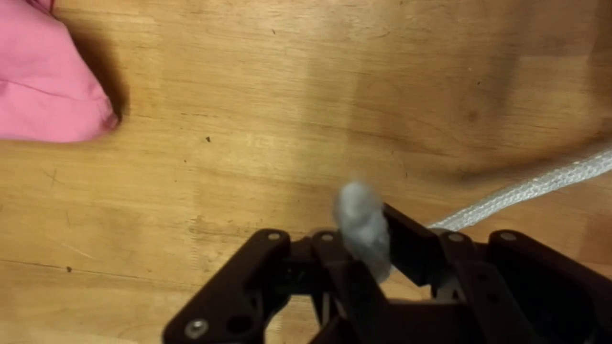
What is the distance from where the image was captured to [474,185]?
276mm

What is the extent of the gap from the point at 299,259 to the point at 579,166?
252mm

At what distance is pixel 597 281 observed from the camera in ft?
0.334

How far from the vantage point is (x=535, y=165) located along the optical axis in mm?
266

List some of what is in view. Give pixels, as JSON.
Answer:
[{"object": "rope", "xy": [525, 192]}]

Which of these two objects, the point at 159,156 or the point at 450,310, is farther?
the point at 159,156

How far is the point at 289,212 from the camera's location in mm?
298

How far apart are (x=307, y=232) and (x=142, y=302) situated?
185mm

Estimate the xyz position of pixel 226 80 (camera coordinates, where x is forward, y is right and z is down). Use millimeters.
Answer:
(263, -60, -70)

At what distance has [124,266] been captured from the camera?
1.091 ft

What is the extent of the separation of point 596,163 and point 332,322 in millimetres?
267

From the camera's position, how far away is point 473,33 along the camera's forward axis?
236 millimetres

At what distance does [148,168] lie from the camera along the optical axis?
29.4cm

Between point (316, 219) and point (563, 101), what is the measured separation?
0.659ft

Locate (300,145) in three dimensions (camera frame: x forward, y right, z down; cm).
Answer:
(27.6, -0.5, -2.2)

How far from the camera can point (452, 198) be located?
0.282 metres

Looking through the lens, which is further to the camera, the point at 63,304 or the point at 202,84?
the point at 63,304

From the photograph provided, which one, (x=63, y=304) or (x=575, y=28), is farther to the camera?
(x=63, y=304)
